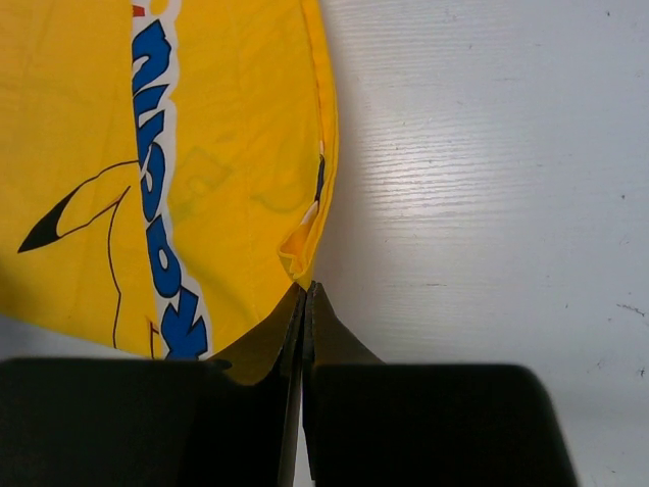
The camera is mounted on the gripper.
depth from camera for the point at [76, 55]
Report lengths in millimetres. ~324 millimetres
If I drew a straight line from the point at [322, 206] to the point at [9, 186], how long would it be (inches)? ~11.5 inches
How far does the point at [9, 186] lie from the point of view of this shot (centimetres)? ~33.1 centimetres
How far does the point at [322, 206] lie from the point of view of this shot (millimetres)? ~206 millimetres
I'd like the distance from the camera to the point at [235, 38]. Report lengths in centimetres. ~28.4 centimetres
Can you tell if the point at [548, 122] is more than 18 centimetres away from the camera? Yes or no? yes
